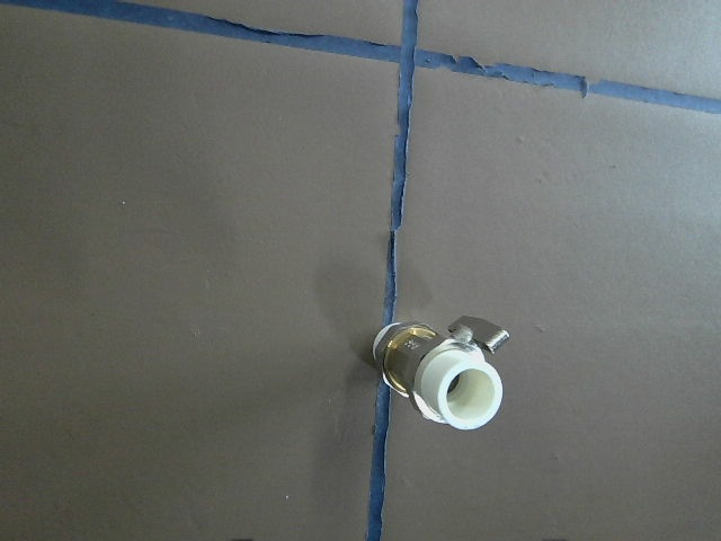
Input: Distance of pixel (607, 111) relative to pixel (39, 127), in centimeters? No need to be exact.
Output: 34
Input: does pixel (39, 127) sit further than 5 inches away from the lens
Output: Yes
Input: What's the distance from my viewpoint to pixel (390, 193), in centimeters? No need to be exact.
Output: 32
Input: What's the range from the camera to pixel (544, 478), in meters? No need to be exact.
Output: 0.36
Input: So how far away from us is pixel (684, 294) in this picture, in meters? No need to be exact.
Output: 0.38
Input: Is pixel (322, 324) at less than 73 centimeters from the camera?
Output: Yes
